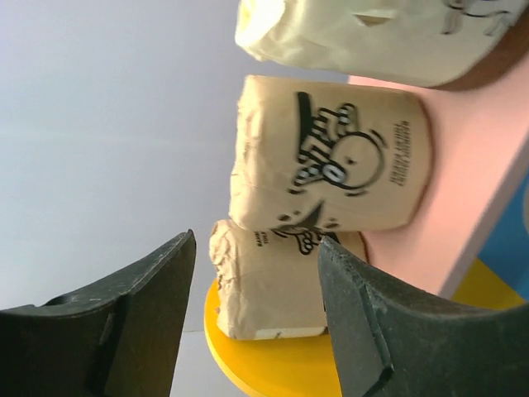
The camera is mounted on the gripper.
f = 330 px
Query: Do you know how far the fingertips are from the tan roll seen at 333,156, in centimeters? Tell me briefly.
Result: Around 6.9 cm to the tan roll seen at 333,156.
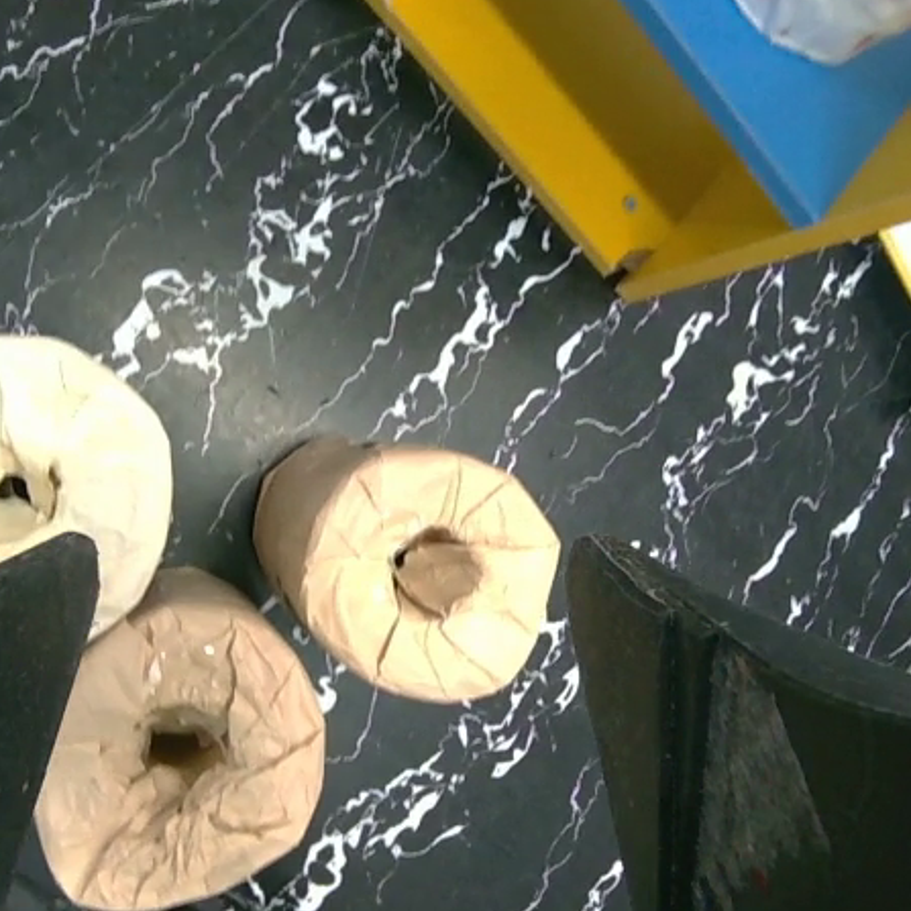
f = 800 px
Query: Do you know how far the fingertips are from the blue board seen at 806,123, in centimeters? Tell me briefly.
Result: Around 30.6 cm to the blue board seen at 806,123.
